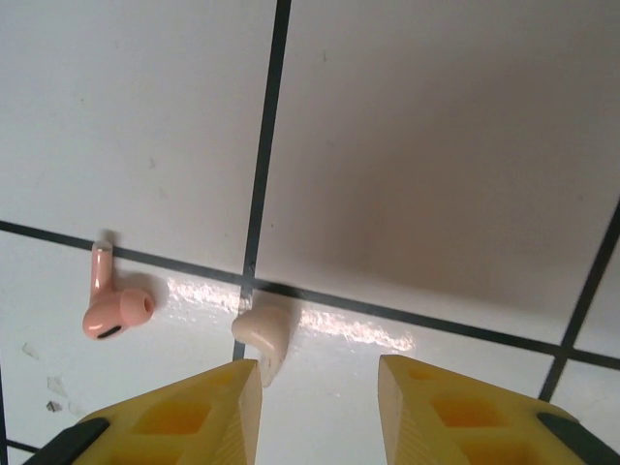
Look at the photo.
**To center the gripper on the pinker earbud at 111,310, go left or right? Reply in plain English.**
Left, I think.

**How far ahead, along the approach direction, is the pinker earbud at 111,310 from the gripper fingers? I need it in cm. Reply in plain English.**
Around 3.2 centimetres forward.

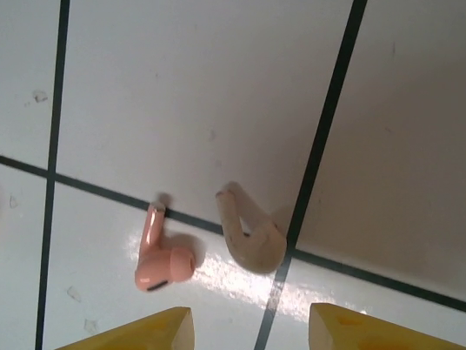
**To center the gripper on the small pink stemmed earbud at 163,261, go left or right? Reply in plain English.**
Left, I think.

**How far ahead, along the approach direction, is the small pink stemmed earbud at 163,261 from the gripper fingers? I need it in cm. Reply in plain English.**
Around 3.1 centimetres forward.

